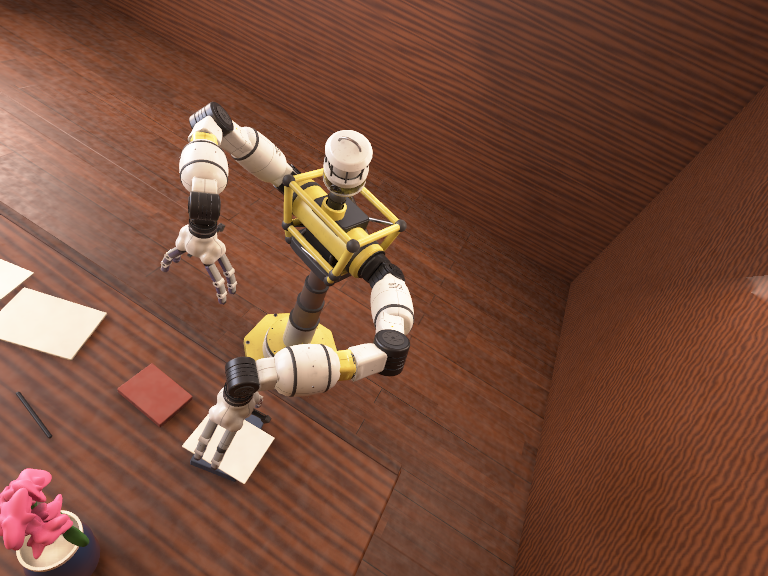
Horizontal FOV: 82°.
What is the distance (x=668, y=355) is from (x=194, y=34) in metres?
5.047

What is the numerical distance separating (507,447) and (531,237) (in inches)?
84.89

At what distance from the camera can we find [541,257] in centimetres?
434.2

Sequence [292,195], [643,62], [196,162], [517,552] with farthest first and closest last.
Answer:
[643,62], [517,552], [292,195], [196,162]

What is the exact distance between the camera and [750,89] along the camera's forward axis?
2986 millimetres

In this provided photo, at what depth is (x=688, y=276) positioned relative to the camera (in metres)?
2.466

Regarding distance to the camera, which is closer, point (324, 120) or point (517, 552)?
point (517, 552)

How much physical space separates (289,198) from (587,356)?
7.614 feet

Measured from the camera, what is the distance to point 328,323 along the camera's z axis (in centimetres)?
302.5

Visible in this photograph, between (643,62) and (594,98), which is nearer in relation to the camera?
(643,62)

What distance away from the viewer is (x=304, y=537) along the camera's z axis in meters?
1.431

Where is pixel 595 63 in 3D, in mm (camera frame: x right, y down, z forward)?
(1563, -1660, 3263)

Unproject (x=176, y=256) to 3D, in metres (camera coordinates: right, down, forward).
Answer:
(-0.696, -0.106, 1.481)

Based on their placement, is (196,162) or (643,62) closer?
(196,162)

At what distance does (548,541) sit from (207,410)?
1.823 metres

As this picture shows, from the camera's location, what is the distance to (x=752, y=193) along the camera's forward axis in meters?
2.356

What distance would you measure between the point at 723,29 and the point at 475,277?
2.359 meters

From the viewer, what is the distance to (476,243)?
4260 millimetres

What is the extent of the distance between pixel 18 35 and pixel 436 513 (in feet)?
16.913

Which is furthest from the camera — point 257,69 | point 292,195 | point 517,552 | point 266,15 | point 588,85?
point 257,69

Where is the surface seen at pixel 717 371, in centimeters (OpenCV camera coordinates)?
(139.1, 34.8, 184.1)

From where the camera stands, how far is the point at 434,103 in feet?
12.864

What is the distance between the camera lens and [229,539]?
4.453 ft
